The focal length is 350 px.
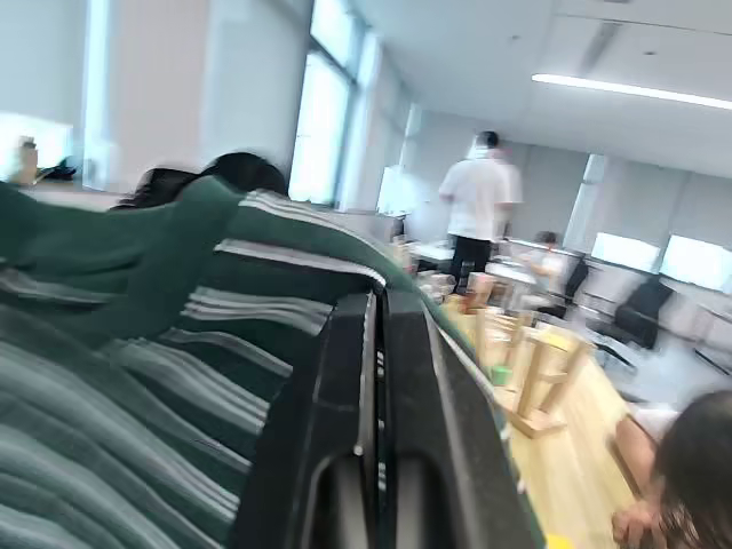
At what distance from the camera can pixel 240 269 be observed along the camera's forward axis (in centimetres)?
11.4

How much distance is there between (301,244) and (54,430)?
0.445 ft

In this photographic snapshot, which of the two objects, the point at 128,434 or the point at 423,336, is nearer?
the point at 423,336

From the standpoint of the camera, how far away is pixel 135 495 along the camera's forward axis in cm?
13.0

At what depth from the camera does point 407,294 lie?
8.6cm

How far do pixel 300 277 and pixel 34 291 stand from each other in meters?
0.145

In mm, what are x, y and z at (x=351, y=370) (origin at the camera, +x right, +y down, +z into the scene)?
(-3, 14, 64)

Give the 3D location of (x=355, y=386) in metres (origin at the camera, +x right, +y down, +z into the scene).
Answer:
(-0.002, 0.017, 0.062)

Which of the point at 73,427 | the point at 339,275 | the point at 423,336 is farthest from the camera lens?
the point at 73,427

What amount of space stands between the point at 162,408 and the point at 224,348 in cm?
4.0

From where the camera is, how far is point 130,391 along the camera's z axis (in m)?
0.140

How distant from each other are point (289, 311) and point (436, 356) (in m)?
0.057

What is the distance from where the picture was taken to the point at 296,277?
4.24 inches

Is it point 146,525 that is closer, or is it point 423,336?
point 423,336

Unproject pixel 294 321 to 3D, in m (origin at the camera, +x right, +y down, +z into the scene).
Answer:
(-0.022, 0.009, 0.107)

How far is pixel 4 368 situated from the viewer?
0.153 meters

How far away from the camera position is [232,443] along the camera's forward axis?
0.122m

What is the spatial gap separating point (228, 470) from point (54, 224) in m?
0.144

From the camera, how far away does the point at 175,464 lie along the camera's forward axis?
127 mm

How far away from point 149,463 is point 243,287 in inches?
3.12

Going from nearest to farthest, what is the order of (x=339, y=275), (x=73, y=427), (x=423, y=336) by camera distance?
(x=423, y=336) → (x=339, y=275) → (x=73, y=427)

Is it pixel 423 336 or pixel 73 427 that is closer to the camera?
pixel 423 336

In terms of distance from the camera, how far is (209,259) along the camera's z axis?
0.389 ft
